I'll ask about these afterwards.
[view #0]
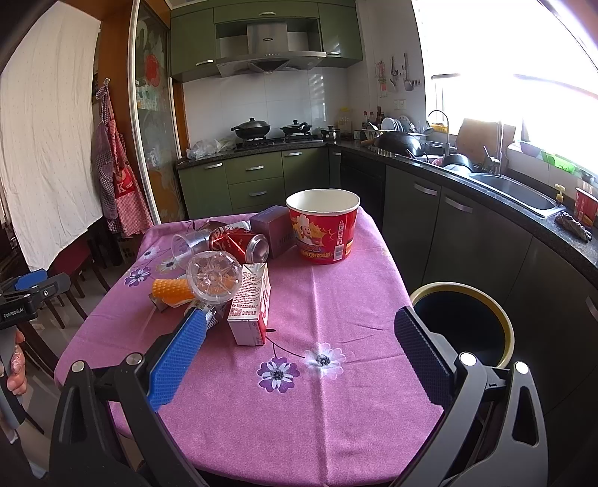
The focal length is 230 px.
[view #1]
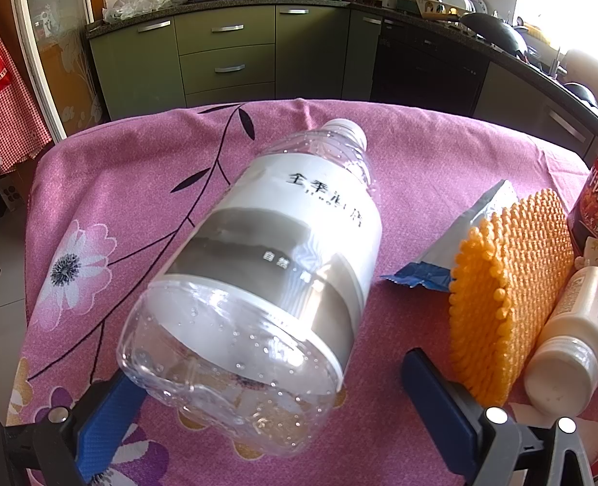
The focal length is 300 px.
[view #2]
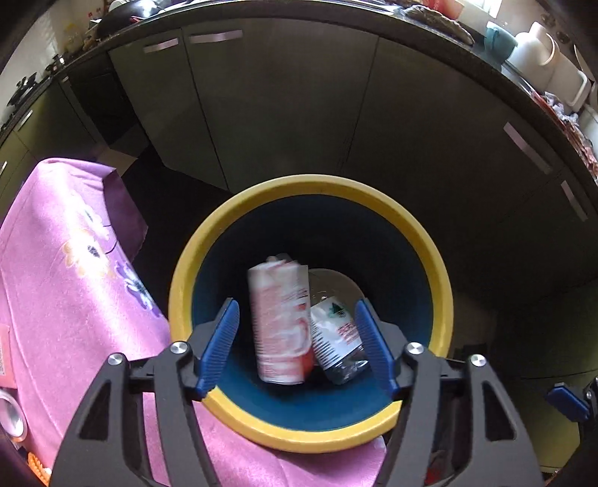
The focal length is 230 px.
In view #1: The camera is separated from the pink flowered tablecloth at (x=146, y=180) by 18 cm.
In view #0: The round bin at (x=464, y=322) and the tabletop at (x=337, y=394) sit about 35 cm from each other.
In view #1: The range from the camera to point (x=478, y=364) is 9 cm.
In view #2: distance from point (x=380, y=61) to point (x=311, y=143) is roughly 25 cm
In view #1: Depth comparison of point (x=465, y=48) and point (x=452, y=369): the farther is point (x=465, y=48).
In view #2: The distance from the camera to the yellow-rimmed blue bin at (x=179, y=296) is 15 cm.
